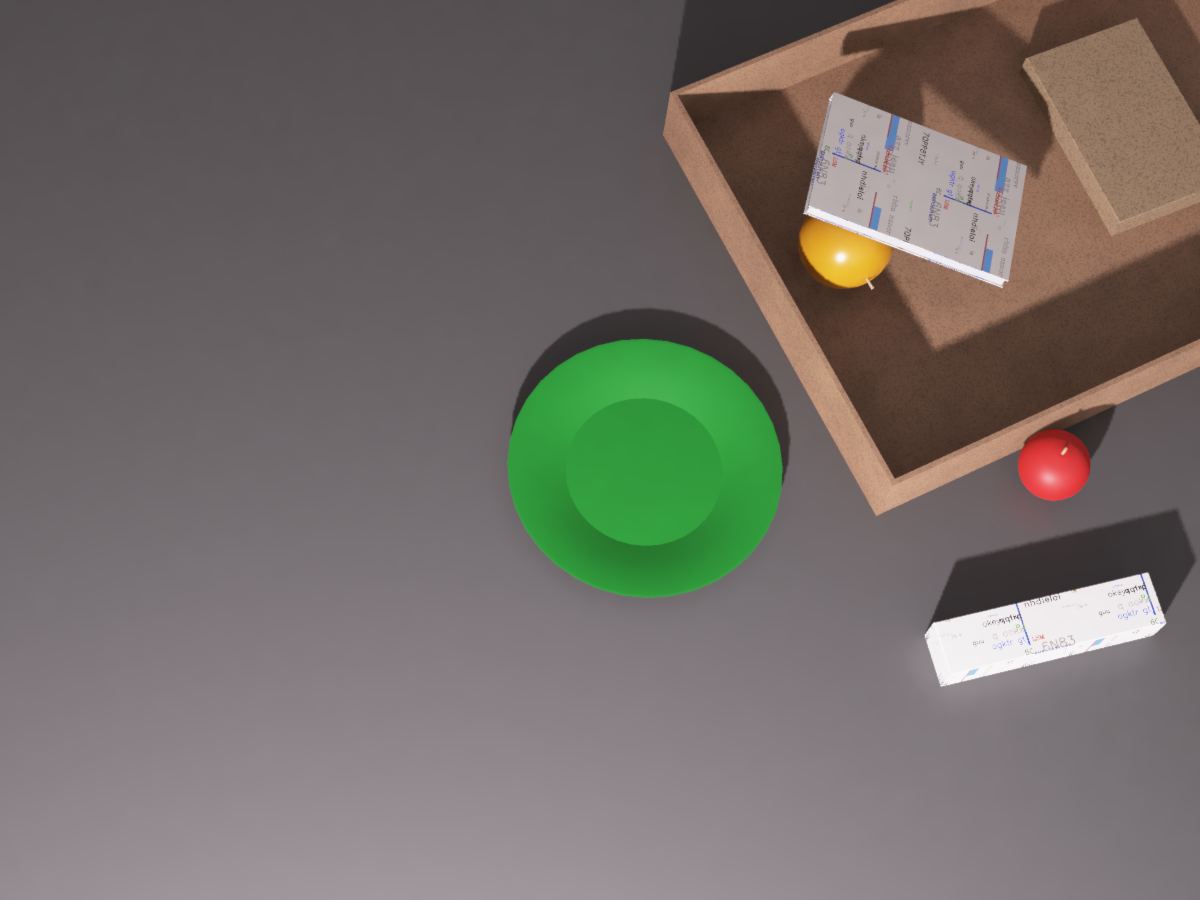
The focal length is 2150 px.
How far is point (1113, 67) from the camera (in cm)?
194.8
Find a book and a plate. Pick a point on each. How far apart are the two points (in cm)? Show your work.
Book: at (916, 190), depth ≈ 183.1 cm
Plate: at (645, 468), depth ≈ 181.2 cm
Difference across the image ≈ 33.1 cm
Depth difference = 183.1 − 181.2 = 1.9 cm
Straight-line distance = √(difference across the image² + depth difference²) = √(33.1² + 1.9²) = 33.2 cm
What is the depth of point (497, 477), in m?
1.806
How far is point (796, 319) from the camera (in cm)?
179.6
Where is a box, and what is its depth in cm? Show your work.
Position in the image: (1044, 628)
Edge pixels: (931, 655), (1158, 601)
Size in pixels = √((1158 − 931)² + (655 − 601)²) = 233 px
True size ≈ 19.3 cm
Distance from the camera = focal length × true size / size in pixels = 2150 × 19.3 / 233 = 178.1 cm
